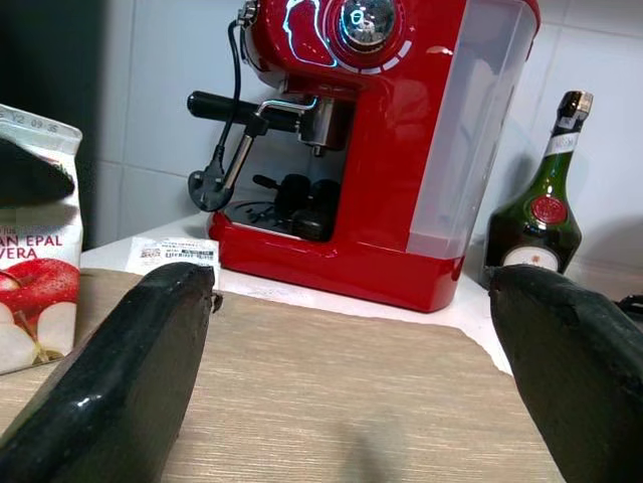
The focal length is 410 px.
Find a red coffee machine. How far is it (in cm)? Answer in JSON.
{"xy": [382, 151], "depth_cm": 34.6}
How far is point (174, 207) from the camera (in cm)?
61.6
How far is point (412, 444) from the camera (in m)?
0.184
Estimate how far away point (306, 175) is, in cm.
57.0
